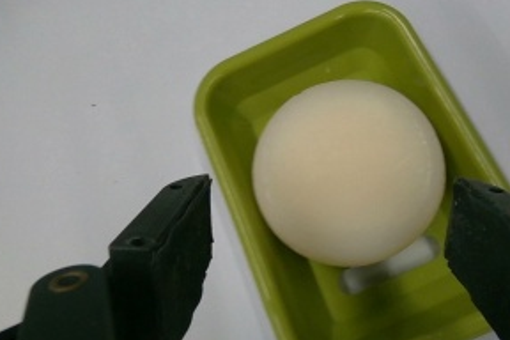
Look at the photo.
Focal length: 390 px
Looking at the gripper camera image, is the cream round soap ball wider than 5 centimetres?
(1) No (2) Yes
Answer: (2) Yes
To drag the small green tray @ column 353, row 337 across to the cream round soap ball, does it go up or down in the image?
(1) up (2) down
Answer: (1) up
